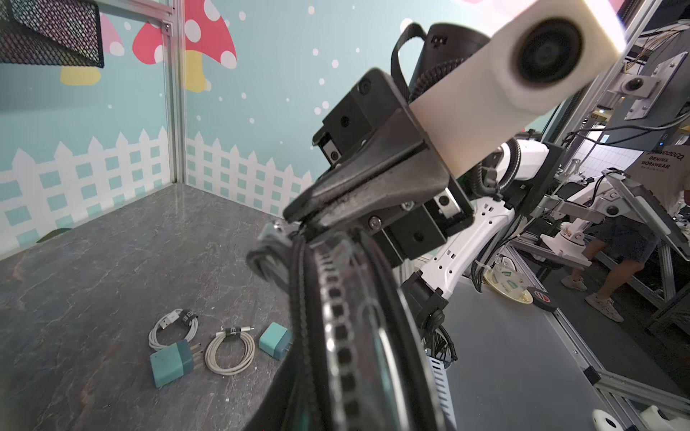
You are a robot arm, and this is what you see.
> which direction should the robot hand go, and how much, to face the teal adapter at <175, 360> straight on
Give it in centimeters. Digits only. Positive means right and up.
[-25.0, -25.2]
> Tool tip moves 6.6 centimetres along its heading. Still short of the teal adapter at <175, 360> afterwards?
yes
